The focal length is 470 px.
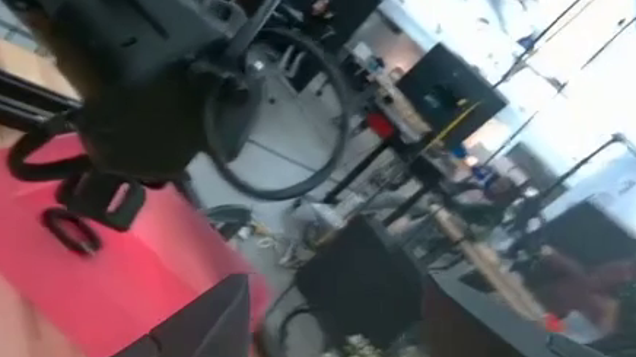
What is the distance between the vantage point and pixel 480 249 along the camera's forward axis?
2709 mm

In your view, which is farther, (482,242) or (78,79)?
(482,242)

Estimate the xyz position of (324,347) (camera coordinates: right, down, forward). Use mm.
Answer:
(31, 831, 2274)

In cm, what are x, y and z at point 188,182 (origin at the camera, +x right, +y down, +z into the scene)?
(-18.2, 0.7, 66.0)

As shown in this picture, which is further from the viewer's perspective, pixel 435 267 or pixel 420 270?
pixel 435 267

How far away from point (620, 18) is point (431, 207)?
218.8cm

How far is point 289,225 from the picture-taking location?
3.096m

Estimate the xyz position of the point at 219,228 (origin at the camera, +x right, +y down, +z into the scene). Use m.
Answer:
(-0.135, 0.068, 0.640)

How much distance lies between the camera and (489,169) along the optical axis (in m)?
3.694

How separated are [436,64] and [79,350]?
3.004 meters

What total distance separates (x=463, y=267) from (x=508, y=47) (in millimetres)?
2046

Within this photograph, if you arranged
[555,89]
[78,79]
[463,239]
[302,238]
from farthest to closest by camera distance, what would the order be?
[555,89]
[302,238]
[463,239]
[78,79]

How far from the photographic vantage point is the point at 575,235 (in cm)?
324.6

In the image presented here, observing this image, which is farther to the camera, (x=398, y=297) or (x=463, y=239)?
(x=463, y=239)

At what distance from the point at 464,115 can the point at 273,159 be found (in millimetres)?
1497

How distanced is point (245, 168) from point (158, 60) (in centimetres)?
306.1

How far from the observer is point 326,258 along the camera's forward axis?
2.539m

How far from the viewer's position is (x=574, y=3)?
3789 millimetres

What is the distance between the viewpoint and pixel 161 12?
0.201m

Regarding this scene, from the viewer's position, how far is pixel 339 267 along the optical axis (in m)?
2.496

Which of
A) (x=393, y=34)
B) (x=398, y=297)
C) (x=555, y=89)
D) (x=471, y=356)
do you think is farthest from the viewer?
(x=393, y=34)

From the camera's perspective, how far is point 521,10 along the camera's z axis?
412.5cm

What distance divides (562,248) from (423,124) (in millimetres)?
1260
